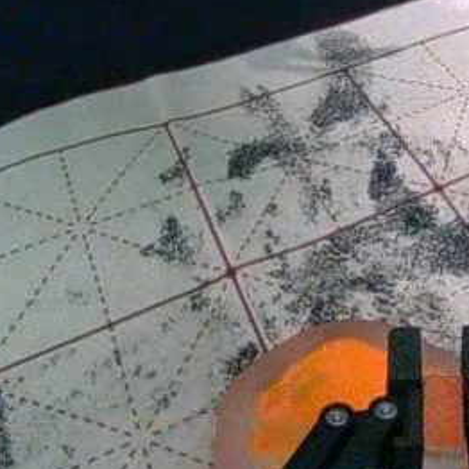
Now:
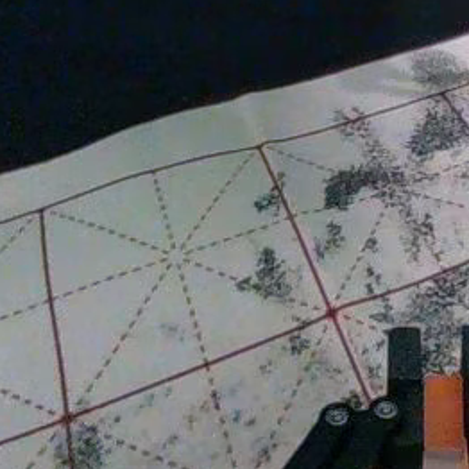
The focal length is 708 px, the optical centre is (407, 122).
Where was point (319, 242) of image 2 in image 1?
[221, 209]
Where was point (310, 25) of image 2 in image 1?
[219, 10]
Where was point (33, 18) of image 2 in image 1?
out of view
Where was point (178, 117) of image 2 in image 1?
[86, 99]
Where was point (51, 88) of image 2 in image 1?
out of view
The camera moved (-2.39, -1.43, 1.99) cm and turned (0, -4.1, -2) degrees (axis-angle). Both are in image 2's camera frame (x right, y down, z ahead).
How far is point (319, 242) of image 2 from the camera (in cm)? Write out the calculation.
In image 1: (221, 209)
Lens distortion: small
With the camera's turn undone = (221, 209) rotated by (0, 4.1, 2) degrees = (271, 202)
Shift in x = 271 - 319 = -48 px
Pixels from centre = 271 - 407 = -136 px
Depth = (focal length * move right - pixels from centre * move ahead) / shift = (708 * (-2.39) - (-136) * 1.99) / (-48) = (-1692.12 - (-270.64)) / (-48) = -1421.48 / (-48) = 29.6 cm
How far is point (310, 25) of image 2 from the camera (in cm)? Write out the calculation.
In image 1: (219, 10)
Lens distortion: small
With the camera's turn undone = (219, 10) rotated by (0, 4.1, 2) degrees = (276, 6)
Shift in x = 276 - 310 = -34 px
Pixels from centre = 276 - 407 = -131 px
Depth = (focal length * move right - pixels from centre * move ahead) / shift = (708 * (-2.39) - (-131) * 1.99) / (-34) = (-1692.12 - (-260.69)) / (-34) = -1431.43 / (-34) = 42.1 cm
